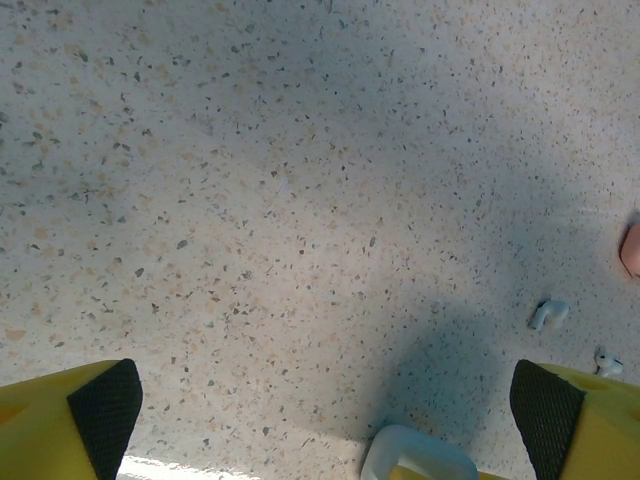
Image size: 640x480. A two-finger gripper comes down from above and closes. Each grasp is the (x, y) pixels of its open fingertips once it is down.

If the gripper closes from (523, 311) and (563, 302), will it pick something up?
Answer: Yes

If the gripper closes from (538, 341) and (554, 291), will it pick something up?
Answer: Yes

